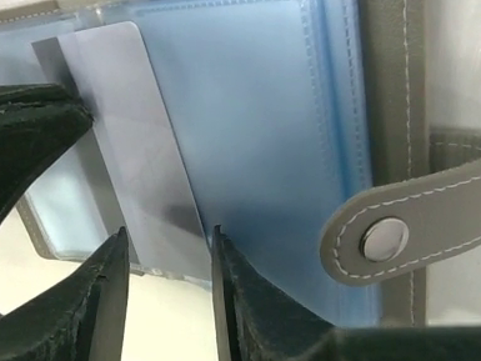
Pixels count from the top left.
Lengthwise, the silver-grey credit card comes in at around 0.086 m.
